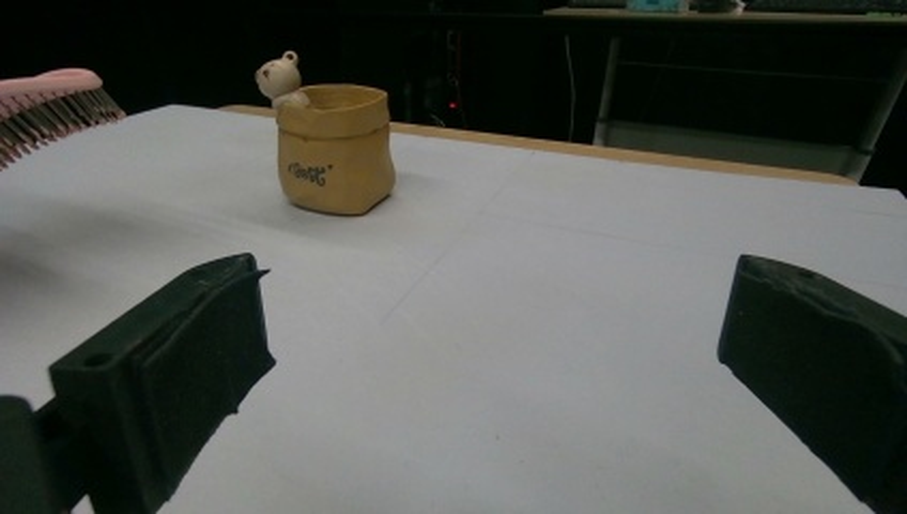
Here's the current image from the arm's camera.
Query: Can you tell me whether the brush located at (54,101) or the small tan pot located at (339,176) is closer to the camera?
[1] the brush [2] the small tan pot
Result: 1
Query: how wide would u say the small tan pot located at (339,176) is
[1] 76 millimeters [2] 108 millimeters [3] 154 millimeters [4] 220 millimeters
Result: 1
